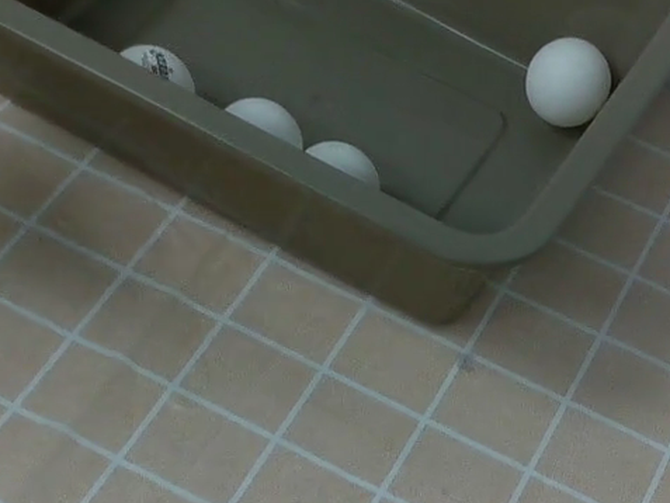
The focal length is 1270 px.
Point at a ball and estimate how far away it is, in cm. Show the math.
Pixel: (570, 72)
Endpoints: (540, 117), (593, 47)
Span in the image = √((593 − 540)² + (117 − 47)²) = 88 px
Physical span ≈ 3.9 cm
Distance = focal length × physical span ÷ span in the image = 1270 × 3.9 ÷ 88 = 56.3 cm
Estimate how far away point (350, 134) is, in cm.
59.1
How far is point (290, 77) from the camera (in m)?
0.604
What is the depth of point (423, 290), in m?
0.514
